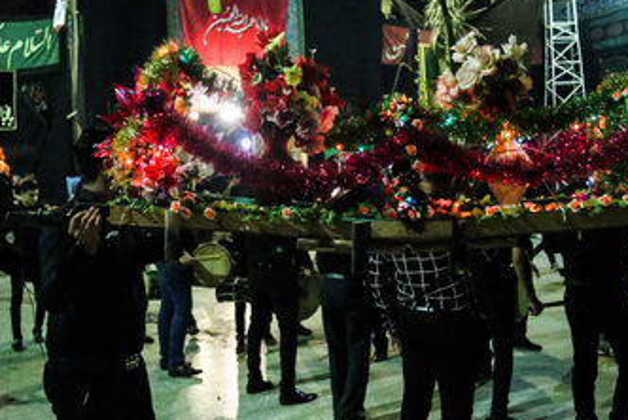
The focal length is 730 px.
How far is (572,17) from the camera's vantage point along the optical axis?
23.7 m

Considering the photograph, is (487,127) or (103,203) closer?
(103,203)

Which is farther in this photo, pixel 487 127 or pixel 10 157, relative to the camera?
pixel 10 157

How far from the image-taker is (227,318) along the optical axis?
10218 millimetres

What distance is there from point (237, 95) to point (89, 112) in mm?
15593

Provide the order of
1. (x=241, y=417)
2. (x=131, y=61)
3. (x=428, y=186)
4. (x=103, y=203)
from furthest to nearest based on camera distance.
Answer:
(x=131, y=61)
(x=241, y=417)
(x=428, y=186)
(x=103, y=203)

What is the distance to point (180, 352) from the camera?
7.18m

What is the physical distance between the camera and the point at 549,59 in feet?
78.8

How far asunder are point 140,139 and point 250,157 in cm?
60

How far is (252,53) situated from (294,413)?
3.00 meters

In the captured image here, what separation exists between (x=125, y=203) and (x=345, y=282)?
8.92ft

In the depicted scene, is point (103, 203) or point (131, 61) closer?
point (103, 203)

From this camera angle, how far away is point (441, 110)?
429 centimetres

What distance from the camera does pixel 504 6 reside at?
25.7ft

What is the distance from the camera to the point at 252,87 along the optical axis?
449 cm

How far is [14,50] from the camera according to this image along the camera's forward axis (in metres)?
19.9

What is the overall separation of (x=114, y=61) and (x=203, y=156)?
16723mm

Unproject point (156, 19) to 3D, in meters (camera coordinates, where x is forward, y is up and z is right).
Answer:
(19.86, 5.28, -4.39)

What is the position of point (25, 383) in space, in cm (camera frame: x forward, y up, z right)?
(702, -169, -282)

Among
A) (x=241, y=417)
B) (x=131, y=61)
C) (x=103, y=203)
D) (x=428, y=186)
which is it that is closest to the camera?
(x=103, y=203)

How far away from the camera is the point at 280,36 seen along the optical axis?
15.9 feet

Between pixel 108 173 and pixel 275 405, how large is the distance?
129 inches

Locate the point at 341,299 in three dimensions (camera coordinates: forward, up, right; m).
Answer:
(5.60, -0.68, 0.20)
